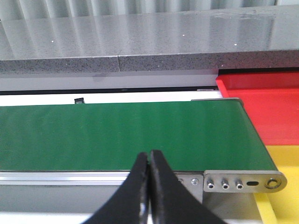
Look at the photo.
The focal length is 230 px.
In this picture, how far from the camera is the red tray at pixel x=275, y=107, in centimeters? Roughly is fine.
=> Roughly 46 centimeters
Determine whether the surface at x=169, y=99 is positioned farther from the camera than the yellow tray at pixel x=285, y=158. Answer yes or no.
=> Yes
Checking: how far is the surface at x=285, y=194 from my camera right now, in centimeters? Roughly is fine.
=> Roughly 28 centimeters
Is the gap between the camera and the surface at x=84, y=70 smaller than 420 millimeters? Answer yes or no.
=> No
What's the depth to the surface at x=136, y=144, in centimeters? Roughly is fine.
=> Roughly 28 centimeters
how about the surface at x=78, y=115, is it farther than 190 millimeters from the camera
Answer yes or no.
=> Yes
